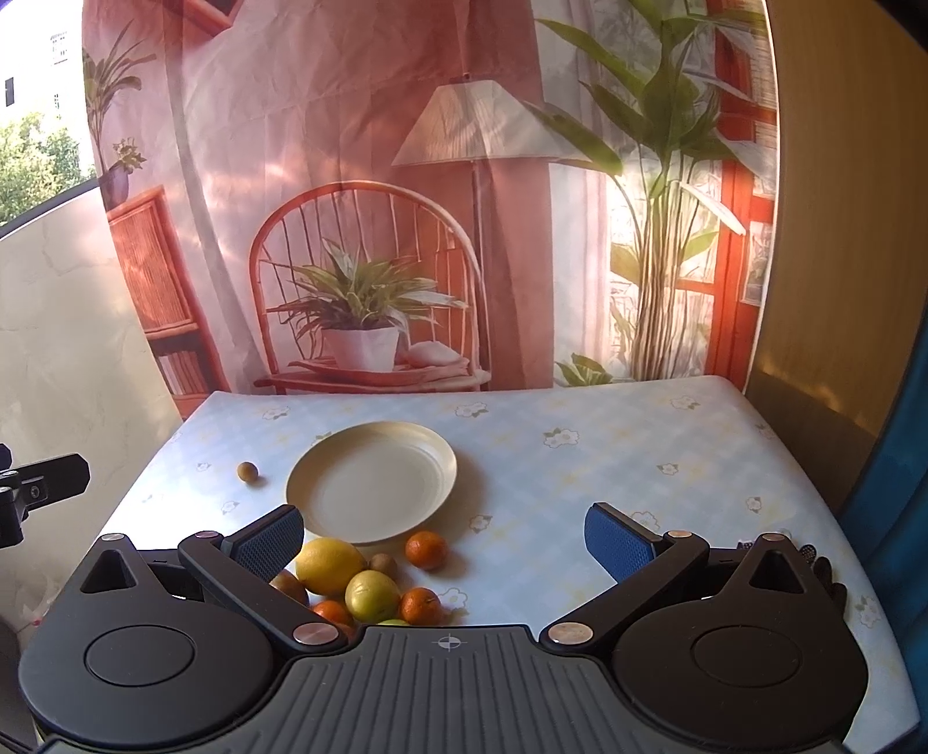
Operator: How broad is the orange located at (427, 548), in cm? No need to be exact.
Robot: 4 centimeters.
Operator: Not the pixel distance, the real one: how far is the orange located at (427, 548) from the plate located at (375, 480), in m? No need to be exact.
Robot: 0.14 meters.
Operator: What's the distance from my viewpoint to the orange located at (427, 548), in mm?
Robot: 381 millimeters.
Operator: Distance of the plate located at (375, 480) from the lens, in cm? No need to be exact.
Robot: 50 centimeters.
